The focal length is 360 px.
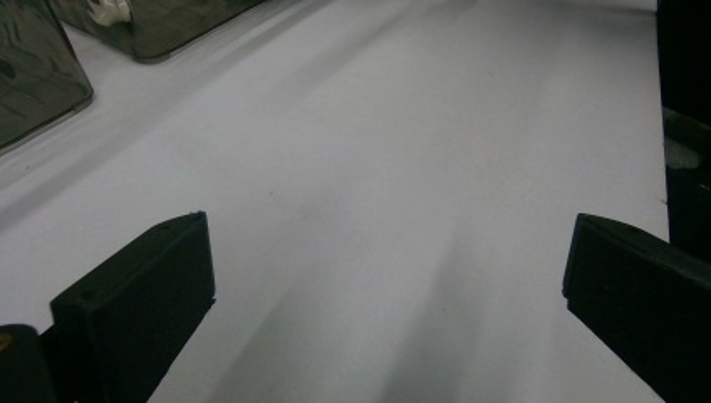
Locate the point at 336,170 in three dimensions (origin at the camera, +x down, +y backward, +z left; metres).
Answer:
(-0.013, -0.161, 0.008)

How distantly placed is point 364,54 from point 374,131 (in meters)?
0.069

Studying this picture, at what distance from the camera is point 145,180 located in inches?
5.64

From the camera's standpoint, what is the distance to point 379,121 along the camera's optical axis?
0.186 metres

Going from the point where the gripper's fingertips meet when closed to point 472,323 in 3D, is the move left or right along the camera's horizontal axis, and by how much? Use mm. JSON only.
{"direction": "right", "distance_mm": 31}

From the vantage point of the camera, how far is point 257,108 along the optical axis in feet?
0.585

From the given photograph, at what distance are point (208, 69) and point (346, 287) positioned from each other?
5.46 inches

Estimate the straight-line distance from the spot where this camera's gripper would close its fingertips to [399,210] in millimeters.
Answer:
42

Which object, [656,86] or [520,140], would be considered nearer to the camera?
[520,140]

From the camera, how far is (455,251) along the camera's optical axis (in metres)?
0.145

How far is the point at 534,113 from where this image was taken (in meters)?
0.211

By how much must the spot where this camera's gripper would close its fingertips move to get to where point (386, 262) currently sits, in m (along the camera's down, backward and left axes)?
(0.017, -0.025, -0.002)

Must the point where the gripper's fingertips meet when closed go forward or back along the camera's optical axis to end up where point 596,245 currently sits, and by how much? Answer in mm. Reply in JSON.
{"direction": "back", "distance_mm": 39}

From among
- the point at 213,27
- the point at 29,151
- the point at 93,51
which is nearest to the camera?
the point at 29,151

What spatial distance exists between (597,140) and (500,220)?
0.321 feet

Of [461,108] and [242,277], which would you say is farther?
[461,108]

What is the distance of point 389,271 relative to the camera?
0.444 ft

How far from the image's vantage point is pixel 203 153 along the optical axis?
0.156 meters

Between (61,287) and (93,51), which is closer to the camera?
(61,287)

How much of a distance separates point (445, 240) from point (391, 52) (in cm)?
13.5

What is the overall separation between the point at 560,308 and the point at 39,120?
8.68 inches

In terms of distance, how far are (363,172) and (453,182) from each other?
0.139 feet

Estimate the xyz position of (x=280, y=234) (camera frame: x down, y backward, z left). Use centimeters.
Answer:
(1.3, -13.8, 2.8)

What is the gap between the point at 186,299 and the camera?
0.078 m

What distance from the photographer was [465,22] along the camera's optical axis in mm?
266

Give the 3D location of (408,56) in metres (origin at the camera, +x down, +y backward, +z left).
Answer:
(-0.090, -0.227, -0.034)

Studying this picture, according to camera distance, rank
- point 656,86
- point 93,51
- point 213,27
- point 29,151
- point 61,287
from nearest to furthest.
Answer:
1. point 61,287
2. point 29,151
3. point 93,51
4. point 213,27
5. point 656,86
